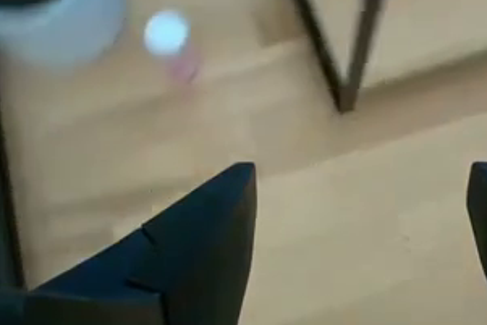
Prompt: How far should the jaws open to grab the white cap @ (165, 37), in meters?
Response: 0.027 metres

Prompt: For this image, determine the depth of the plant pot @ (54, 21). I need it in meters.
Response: 0.325 metres

